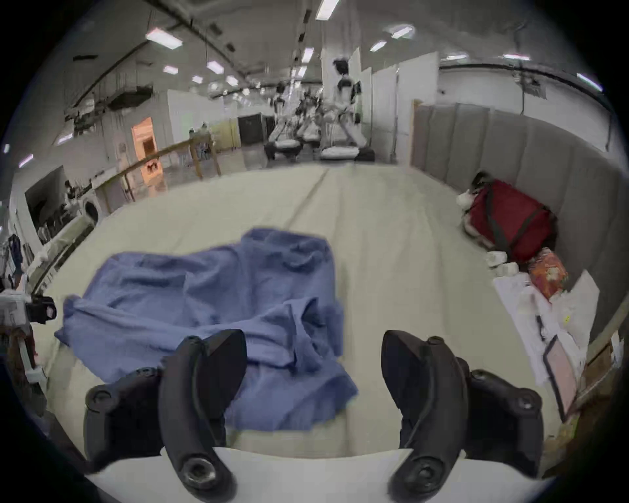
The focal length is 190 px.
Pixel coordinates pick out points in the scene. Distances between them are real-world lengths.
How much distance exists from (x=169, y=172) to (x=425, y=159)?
7.655 meters

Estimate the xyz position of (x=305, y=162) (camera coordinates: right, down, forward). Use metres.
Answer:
(-0.160, -1.518, 2.926)

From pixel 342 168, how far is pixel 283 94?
3.230 metres

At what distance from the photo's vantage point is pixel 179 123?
4.384m

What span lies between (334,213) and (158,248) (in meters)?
0.447

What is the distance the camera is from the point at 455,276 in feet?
0.806

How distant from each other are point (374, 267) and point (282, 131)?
3.942m

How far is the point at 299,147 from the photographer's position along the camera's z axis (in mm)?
3236

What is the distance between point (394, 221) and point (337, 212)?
0.132 m

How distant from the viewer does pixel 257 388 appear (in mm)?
140

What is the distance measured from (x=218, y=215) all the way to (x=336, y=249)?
345 millimetres

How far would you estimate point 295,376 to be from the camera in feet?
0.503

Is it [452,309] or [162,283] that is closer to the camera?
[452,309]

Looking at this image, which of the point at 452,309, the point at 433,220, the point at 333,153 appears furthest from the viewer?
the point at 333,153

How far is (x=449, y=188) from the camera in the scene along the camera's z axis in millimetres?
569

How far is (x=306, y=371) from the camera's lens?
156 millimetres

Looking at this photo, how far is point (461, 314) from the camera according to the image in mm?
194

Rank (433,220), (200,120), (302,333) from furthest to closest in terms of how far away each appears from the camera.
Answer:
1. (200,120)
2. (433,220)
3. (302,333)

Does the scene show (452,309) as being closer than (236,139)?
Yes

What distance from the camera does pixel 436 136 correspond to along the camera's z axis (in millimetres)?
582

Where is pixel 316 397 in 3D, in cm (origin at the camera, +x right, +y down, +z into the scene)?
(0.2, 13.4, 13.7)

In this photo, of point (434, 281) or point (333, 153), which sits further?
point (333, 153)

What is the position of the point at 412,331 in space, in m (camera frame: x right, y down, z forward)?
(0.118, 0.095, 0.190)
